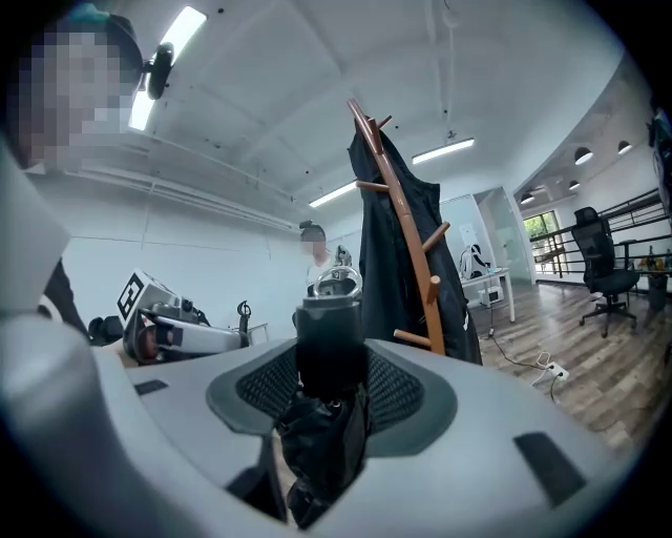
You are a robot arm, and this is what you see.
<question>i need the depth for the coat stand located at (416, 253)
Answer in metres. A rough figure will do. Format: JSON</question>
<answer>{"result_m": 0.34}</answer>
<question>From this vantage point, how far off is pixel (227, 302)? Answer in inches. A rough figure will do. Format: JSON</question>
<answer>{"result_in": 96}</answer>
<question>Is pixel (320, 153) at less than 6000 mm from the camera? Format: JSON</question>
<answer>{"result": true}</answer>
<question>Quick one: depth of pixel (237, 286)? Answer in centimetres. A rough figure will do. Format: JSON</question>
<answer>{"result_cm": 269}</answer>
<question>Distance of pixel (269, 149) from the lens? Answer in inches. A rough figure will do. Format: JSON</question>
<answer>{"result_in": 96}</answer>
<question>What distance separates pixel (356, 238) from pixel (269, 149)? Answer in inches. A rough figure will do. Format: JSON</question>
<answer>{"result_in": 111}</answer>
